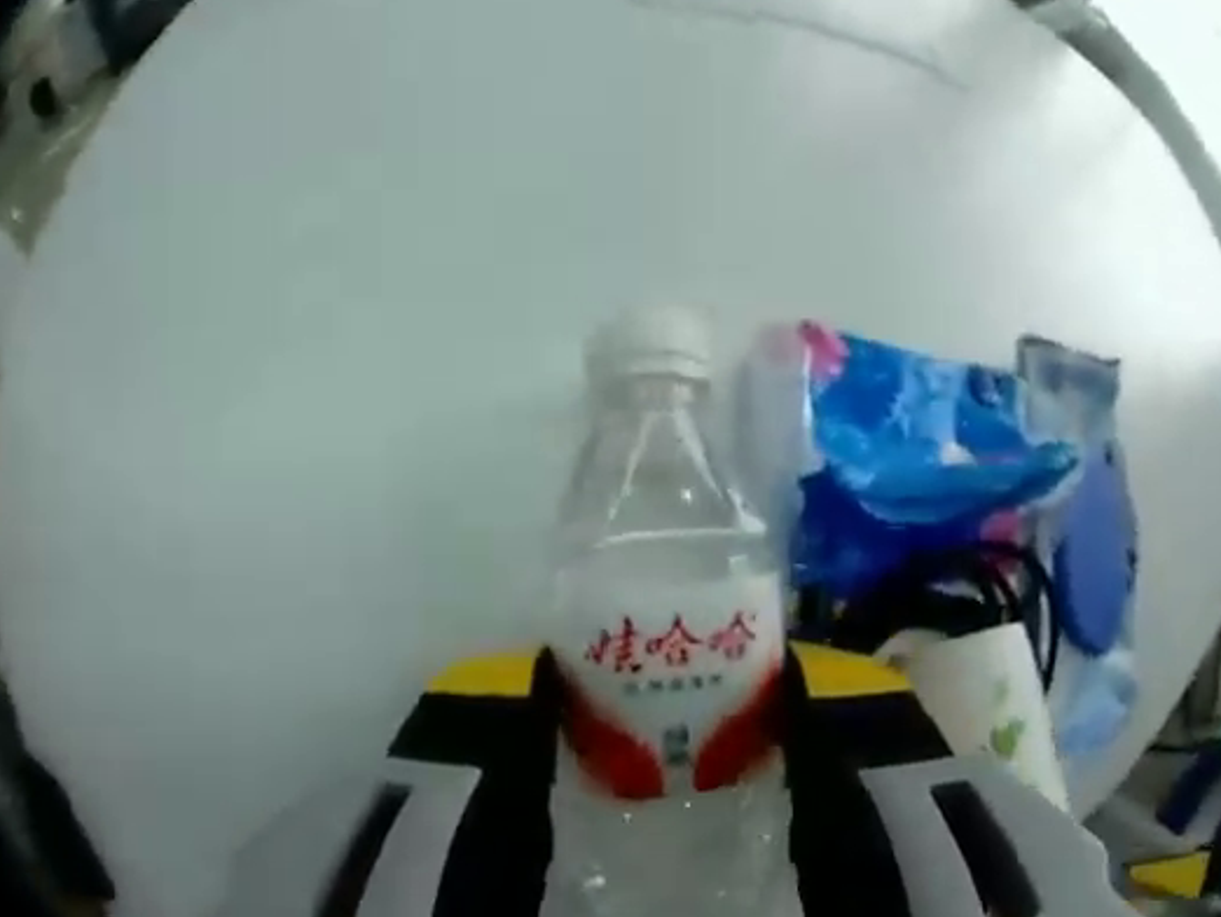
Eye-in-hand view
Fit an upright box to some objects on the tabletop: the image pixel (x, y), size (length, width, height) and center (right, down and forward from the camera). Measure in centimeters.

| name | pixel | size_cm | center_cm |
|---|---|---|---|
| blue plastic package | [915, 452] | [12.0, 8.5, 4.2] | [10.8, -0.3, 14.4] |

